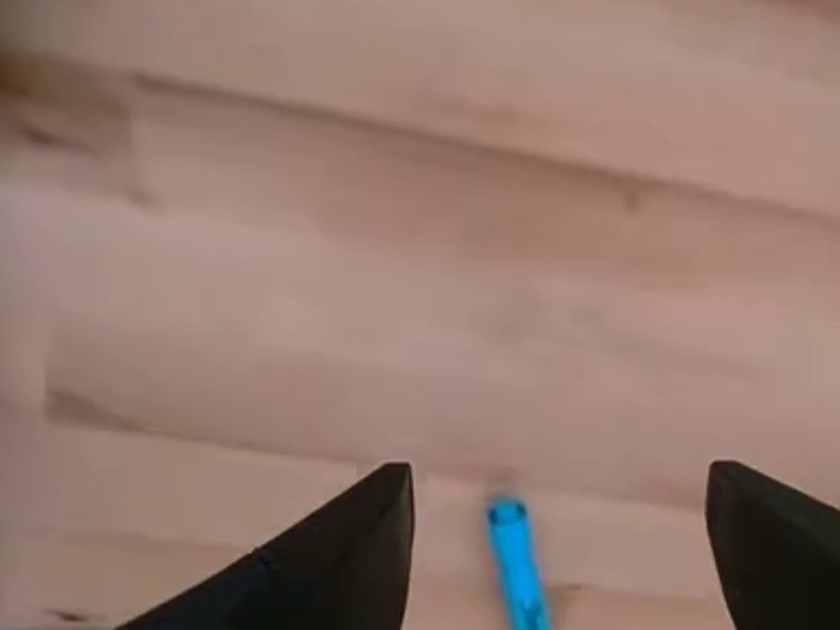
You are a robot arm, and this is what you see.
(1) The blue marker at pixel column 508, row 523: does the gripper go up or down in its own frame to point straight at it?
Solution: down
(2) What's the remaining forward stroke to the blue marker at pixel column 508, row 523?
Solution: 176 mm
